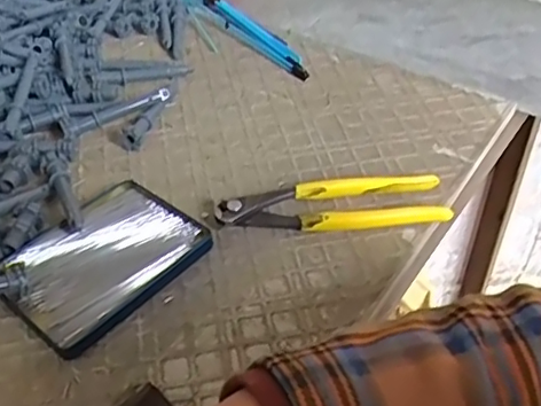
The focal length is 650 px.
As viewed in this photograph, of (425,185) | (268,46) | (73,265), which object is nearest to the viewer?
(73,265)

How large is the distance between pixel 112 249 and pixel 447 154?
27.3 cm

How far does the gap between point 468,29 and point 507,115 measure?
150 mm

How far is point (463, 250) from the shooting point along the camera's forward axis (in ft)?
3.144

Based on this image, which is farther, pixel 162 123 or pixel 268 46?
pixel 268 46

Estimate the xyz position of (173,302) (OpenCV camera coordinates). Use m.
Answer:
(-0.063, 0.065, 0.422)

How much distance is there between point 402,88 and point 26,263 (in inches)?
14.15

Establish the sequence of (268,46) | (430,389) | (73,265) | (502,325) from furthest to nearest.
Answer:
(268,46) → (73,265) → (502,325) → (430,389)

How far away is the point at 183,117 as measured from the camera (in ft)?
1.871

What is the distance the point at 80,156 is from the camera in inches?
20.93

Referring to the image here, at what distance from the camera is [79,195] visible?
0.500m

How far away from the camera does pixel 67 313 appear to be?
0.408 meters

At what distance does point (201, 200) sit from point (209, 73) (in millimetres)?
175

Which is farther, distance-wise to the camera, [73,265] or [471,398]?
[73,265]

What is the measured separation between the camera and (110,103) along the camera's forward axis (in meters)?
0.577

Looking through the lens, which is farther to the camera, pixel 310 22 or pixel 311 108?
pixel 310 22

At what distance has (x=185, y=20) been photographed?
2.222 feet

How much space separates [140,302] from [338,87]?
284 millimetres

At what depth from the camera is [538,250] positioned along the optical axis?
88.9cm

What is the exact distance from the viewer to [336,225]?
0.463 meters

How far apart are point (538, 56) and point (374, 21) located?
0.167 meters

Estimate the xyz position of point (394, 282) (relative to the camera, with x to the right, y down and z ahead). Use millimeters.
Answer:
(82, 52, 429)

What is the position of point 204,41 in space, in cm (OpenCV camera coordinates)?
(-6.7, -16.4, 66.0)
